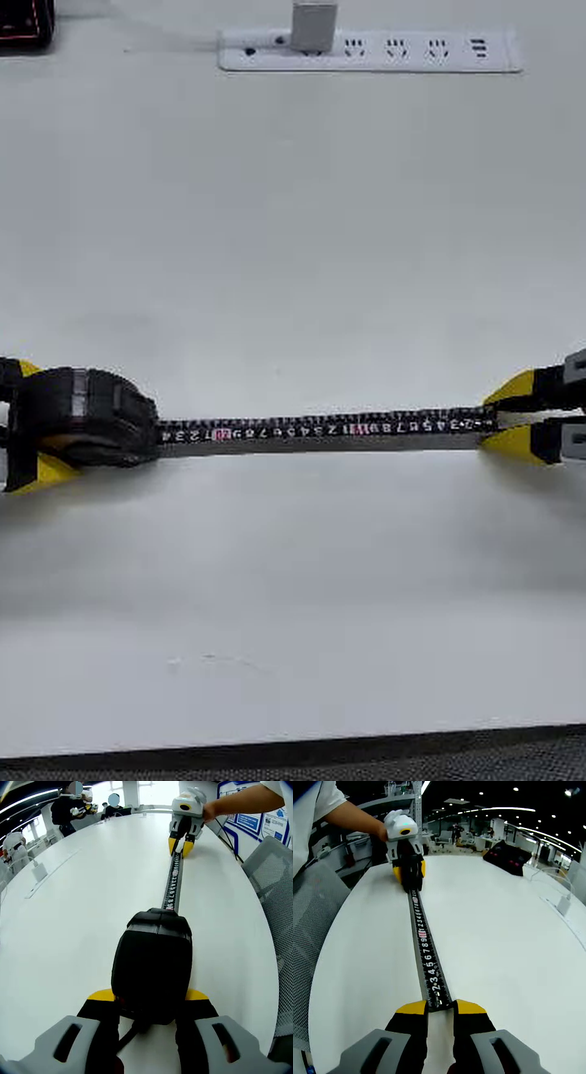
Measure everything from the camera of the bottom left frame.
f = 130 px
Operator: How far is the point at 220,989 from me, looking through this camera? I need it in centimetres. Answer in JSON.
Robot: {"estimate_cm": 11.5}
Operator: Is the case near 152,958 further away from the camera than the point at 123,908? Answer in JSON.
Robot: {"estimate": false}
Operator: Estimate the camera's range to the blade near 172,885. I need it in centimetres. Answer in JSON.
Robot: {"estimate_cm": 20.4}
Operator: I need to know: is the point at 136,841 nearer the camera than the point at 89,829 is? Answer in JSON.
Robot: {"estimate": true}
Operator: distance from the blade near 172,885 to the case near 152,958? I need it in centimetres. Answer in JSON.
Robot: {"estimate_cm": 17.3}
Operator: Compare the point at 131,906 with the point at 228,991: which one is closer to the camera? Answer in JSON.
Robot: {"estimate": "point at 228,991"}
